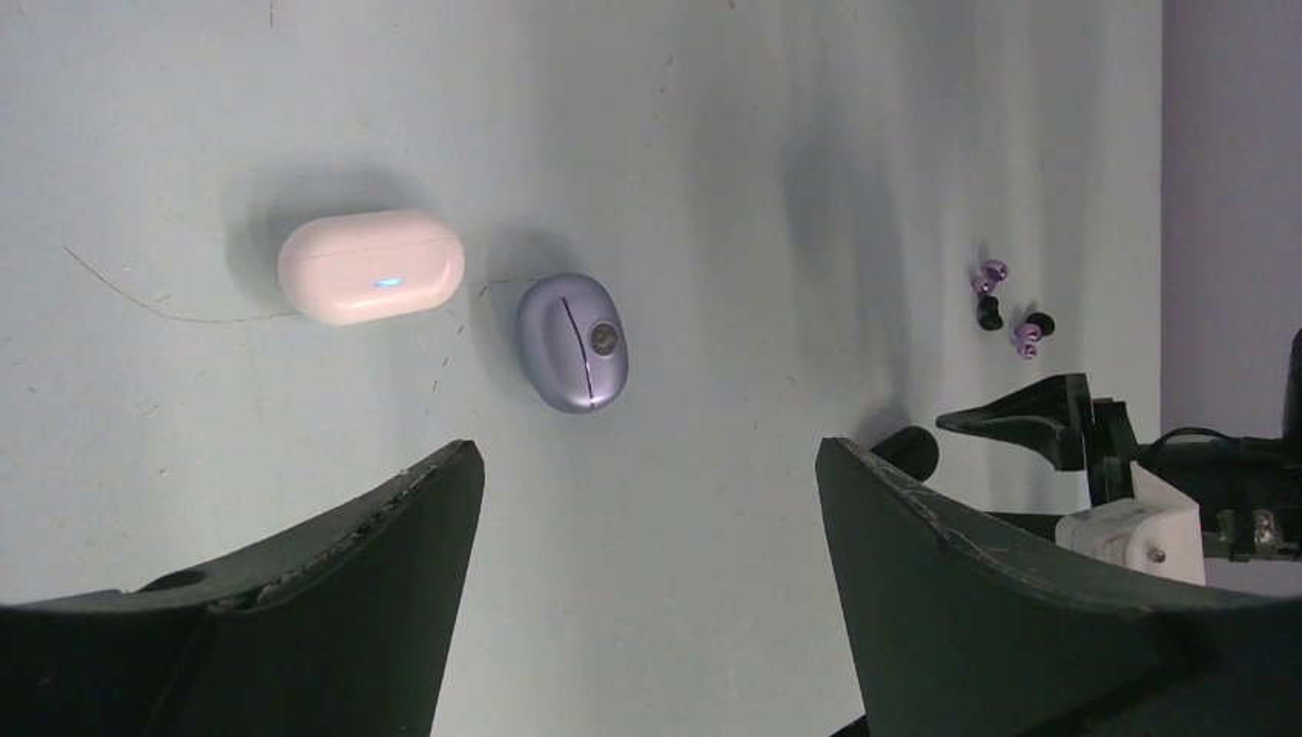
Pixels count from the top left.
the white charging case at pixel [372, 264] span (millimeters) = 65
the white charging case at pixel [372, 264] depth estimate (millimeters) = 242
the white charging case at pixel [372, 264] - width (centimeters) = 3.9
